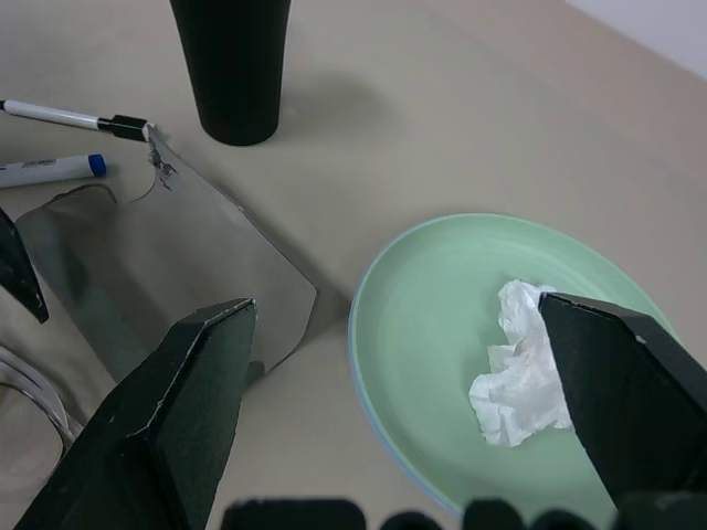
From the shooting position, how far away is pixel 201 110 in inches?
12.16

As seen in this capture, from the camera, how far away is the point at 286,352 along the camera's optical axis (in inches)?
9.44

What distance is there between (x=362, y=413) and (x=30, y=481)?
15.5 cm

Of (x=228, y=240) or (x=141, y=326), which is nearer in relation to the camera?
(x=141, y=326)

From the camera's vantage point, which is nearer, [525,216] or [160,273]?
[160,273]

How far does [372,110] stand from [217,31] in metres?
0.15

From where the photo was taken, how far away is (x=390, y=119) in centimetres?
36.2

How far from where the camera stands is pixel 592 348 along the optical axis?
0.269 ft

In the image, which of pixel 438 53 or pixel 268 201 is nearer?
pixel 268 201

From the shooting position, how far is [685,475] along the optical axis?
2.42 inches

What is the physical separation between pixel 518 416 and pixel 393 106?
264mm

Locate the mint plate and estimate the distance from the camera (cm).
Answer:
[442, 320], 25.8 cm

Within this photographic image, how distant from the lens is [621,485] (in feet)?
0.24

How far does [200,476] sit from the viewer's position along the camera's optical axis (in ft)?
0.23

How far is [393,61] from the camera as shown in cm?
40.9

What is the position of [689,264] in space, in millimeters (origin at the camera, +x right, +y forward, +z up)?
(266, 334, 0)

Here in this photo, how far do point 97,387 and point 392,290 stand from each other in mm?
163

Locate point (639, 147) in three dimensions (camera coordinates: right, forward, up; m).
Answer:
(0.275, 0.405, 0.110)
